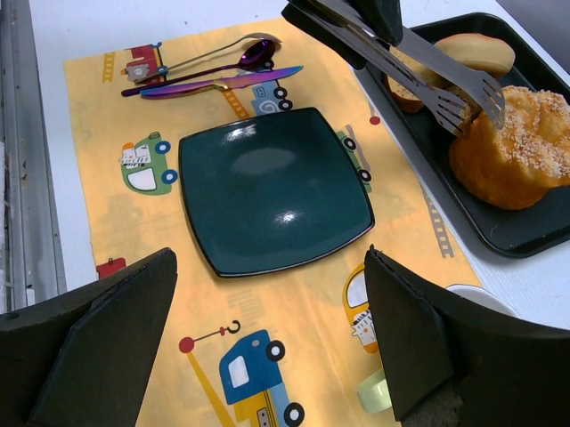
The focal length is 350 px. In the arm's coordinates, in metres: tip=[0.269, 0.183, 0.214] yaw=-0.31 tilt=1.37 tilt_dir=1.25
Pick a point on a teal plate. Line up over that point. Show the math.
Teal plate: pixel (276, 199)
Spot straight below the gripper: (263, 335)
Offset right in the image ≈ 0.009 m
Offset up in the image ≈ 0.134 m
Image right, in the arm's axes = (cos(yaw), sin(yaw)) = (cos(-0.31), sin(-0.31)) = (0.952, -0.305)
Image up, in the arm's axes = (-sin(yaw), cos(yaw)) = (0.305, 0.952)
Move = offset right × image right + offset up × image up = 0.009 × (0.952, -0.305) + 0.134 × (0.305, 0.952) = (0.049, 0.125) m
Target = tip + move = (0.269, 0.183) + (0.049, 0.125) = (0.318, 0.308) m
Length of the move = √(0.049² + 0.125²) = 0.134 m
Lined up before moving (within 0.02 m)? 0.134 ≥ 0.02, so no
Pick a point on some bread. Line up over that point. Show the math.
Bread: pixel (509, 166)
Spot straight below the gripper: (263, 335)
Offset right in the image ≈ 0.240 m
Offset up in the image ≈ 0.155 m
Image right, in the arm's axes = (cos(yaw), sin(yaw)) = (cos(-0.31), sin(-0.31)) = (0.952, -0.305)
Image up, in the arm's axes = (-sin(yaw), cos(yaw)) = (0.305, 0.952)
Move = offset right × image right + offset up × image up = 0.240 × (0.952, -0.305) + 0.155 × (0.305, 0.952) = (0.276, 0.074) m
Target = tip + move = (0.269, 0.183) + (0.276, 0.074) = (0.545, 0.257) m
Length of the move = √(0.276² + 0.074²) = 0.286 m
Lined up before moving (within 0.02 m)? 0.286 ≥ 0.02, so no
